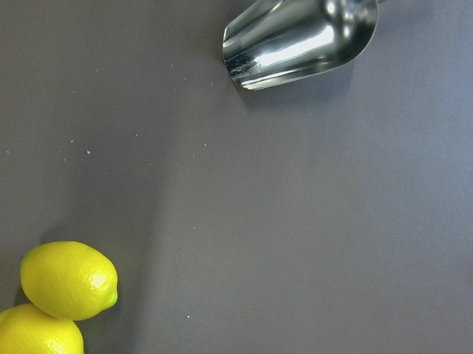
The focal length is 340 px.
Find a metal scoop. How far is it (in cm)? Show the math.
Pixel: (283, 40)
Opposite edges: (222, 44), (366, 44)
Size in the image = 366 - 222 = 144 px
Real size ≈ 13.8 cm
Depth = focal length * real size / size in the image = 340 * 13.8 / 144 = 32.6 cm
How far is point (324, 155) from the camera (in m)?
0.362
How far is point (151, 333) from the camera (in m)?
0.362
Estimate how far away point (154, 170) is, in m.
0.354
